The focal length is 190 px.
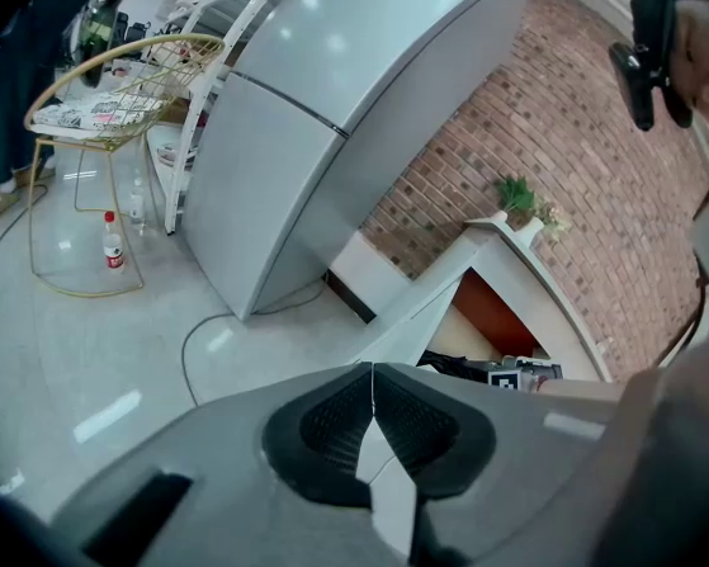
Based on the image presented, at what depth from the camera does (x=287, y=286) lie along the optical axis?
73.6cm

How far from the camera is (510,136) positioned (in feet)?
1.72

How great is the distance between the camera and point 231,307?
612 millimetres

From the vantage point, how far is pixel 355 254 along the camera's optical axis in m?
0.98

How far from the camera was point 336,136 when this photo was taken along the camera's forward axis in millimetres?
290

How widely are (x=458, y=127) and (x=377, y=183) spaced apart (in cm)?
48.2

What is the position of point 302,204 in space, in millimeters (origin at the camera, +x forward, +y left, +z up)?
(387, 113, 167)

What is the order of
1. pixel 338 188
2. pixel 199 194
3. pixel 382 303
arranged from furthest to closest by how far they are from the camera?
pixel 382 303 → pixel 199 194 → pixel 338 188

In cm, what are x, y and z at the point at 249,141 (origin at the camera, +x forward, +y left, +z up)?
(35.9, 25.6, 32.8)

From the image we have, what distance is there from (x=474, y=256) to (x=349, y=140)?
335mm

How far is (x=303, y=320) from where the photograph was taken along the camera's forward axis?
840mm

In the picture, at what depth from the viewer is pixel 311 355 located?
2.438 feet

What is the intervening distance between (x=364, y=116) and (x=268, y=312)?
2.407 ft

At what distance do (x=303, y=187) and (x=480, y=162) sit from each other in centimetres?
75.9

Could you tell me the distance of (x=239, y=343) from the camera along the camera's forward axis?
1.973 feet

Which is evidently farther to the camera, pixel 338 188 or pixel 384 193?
pixel 384 193

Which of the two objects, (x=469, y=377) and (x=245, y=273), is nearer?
(x=469, y=377)
